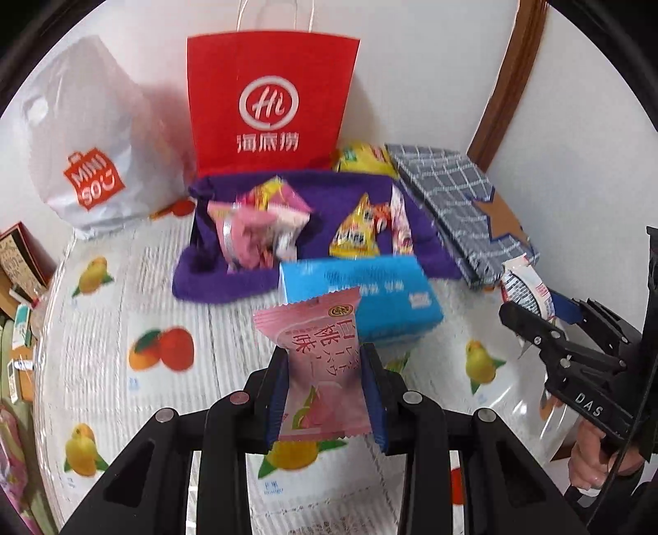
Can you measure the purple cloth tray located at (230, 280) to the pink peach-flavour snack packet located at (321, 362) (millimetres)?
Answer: 179 millimetres.
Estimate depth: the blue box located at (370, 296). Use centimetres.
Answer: 23.1 centimetres.
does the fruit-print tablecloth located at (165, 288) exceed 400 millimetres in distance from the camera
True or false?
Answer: False.
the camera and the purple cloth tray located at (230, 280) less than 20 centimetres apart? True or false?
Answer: False.
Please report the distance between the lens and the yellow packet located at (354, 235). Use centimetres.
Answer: 31.6 centimetres.
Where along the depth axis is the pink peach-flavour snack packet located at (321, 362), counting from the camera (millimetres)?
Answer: 102 millimetres.
